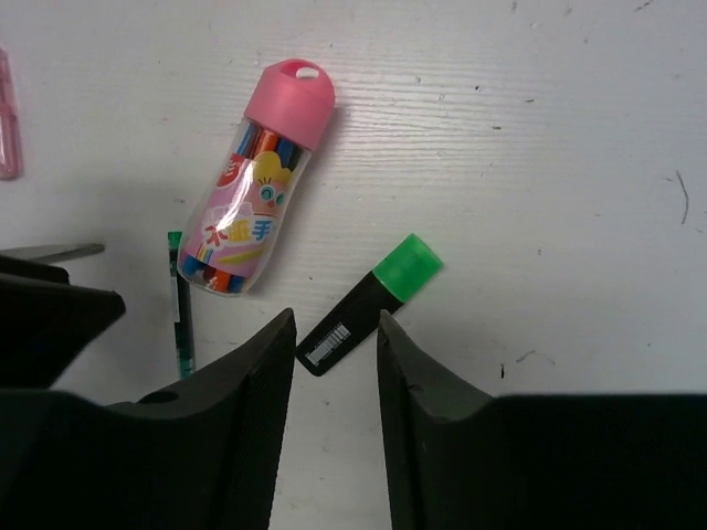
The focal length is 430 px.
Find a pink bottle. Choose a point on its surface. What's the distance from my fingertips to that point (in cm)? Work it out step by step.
Where the fingertips would meet: at (335, 319), depth ≈ 14.9 cm
Pink bottle: at (232, 231), depth ≈ 23.0 cm
Ahead = object depth - fingertip depth = 23.0 - 14.9 = 8.1 cm
Right of the fingertips ≈ -5.8 cm
Down from the fingertips ≈ -3.8 cm
Total distance = √(ahead² + right² + down²) = √(8.1² + (-5.8)² + (-3.8)²) = 10.7 cm
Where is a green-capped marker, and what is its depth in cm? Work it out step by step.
Position in the image: (411, 265)
Edges: (304, 364), (429, 249)
Span in the image = √((429 - 304)² + (364 - 249)²) = 170 px
Physical span ≈ 10.4 cm
Distance = focal length · physical span / span in the image = 430 · 10.4 / 170 = 26.3 cm
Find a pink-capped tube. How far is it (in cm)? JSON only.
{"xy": [6, 146], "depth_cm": 28.5}
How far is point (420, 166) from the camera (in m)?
0.251
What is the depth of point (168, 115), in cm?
27.1
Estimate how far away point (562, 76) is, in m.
0.232
